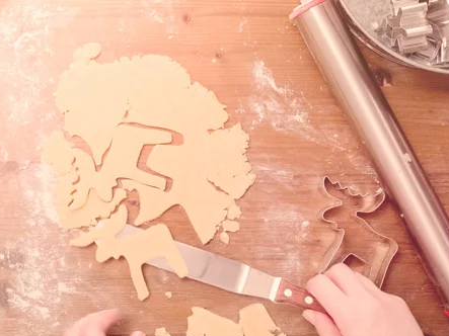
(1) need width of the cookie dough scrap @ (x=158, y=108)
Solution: 222 millimetres
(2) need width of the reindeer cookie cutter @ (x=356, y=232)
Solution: 92 millimetres
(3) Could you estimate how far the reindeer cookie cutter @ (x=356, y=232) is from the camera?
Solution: 881 millimetres
